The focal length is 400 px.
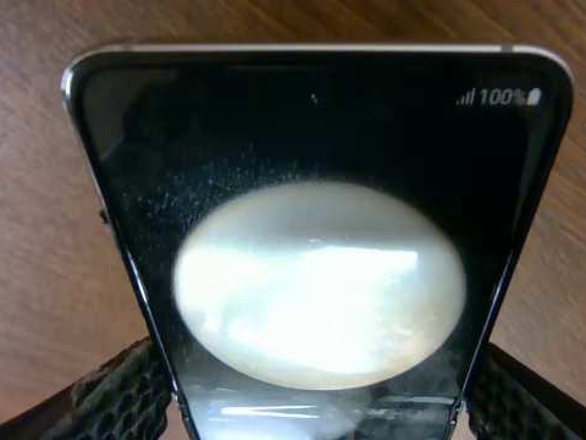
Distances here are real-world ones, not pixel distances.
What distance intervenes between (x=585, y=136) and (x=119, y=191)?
0.402 feet

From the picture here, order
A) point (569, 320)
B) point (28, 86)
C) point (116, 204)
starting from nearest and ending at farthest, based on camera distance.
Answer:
1. point (116, 204)
2. point (28, 86)
3. point (569, 320)

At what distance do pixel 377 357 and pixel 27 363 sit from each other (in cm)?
14.8

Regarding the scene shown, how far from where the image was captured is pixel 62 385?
0.167 m

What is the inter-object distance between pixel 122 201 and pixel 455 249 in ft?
0.189

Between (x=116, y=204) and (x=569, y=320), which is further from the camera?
(x=569, y=320)

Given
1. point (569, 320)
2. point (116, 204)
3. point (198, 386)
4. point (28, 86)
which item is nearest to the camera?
point (116, 204)

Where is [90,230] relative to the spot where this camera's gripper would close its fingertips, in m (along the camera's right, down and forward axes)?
(-0.072, -0.031, 0.039)

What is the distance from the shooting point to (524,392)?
6.9cm

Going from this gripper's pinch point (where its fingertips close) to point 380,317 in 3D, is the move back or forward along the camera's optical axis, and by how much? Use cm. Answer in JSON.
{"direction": "back", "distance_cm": 1.8}

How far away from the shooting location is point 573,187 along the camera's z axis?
0.115 metres

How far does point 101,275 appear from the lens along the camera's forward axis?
0.464ft

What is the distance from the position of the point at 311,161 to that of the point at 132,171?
0.093 ft

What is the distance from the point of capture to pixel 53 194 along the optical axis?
0.423ft

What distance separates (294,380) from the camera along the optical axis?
0.289 ft

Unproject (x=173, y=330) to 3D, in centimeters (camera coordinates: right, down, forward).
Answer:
(-2.4, 2.3, 8.4)

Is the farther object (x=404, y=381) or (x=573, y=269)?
(x=573, y=269)

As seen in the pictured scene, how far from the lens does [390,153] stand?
60 mm

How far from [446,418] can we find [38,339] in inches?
5.80

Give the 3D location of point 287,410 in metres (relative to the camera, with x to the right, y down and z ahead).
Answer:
(-0.001, 0.045, 0.094)

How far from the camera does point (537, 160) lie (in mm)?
58

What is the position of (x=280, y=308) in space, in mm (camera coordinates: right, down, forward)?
(-2, 17, 78)

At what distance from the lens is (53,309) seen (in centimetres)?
15.0

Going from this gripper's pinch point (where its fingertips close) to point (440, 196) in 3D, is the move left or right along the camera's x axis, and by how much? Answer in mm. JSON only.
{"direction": "right", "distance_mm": 17}

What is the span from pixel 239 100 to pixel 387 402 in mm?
74

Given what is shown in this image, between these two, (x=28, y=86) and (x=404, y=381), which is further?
(x=28, y=86)

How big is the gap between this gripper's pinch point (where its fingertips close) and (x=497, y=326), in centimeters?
8.3
